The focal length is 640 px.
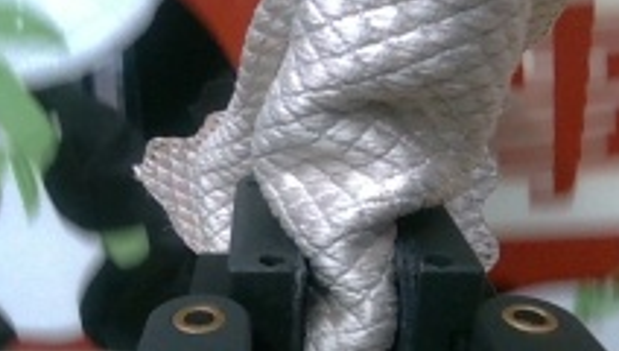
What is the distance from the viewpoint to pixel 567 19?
14.3 centimetres

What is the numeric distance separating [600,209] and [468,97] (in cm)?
9.1

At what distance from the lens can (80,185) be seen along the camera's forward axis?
0.15 metres

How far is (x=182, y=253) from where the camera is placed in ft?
0.52

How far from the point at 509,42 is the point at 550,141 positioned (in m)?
0.08

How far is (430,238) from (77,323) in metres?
0.12

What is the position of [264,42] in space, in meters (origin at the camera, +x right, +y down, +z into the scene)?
(-0.006, -0.018, 0.087)

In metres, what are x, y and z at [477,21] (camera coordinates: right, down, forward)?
(0.019, -0.017, 0.074)

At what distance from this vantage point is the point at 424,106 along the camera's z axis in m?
0.08

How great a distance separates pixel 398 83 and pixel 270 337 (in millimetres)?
35

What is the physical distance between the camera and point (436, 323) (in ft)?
0.26

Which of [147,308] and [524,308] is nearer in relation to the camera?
[524,308]

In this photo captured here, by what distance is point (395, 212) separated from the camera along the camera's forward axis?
8.4 cm

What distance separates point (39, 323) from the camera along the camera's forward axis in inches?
6.42

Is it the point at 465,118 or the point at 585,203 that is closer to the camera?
the point at 465,118

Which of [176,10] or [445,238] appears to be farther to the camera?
[176,10]

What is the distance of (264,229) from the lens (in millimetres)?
86

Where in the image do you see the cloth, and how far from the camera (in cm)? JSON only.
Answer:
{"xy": [392, 92], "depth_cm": 7.8}
